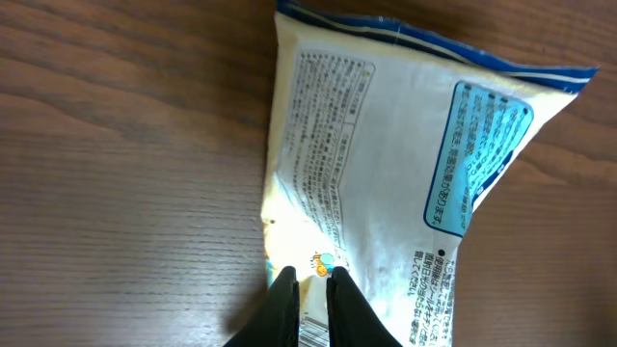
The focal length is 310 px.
Q: In this image, which is closer: the point at (292, 233) or the point at (460, 305)?
A: the point at (292, 233)
Q: Ranking the point at (573, 147) and the point at (218, 311) by distance from the camera, which comes out farther?
A: the point at (573, 147)
Q: checking depth order, the point at (343, 166) or the point at (548, 64) nearer the camera?
A: the point at (343, 166)
Q: If I'm looking through this camera, how far away is the point at (209, 262)?
A: 0.173 metres
Q: what's the real distance the point at (573, 147) to the point at (343, 166)
A: 0.199 metres
Q: Give an estimate of the distance between the point at (209, 262) and the point at (292, 233).
A: 0.058 metres
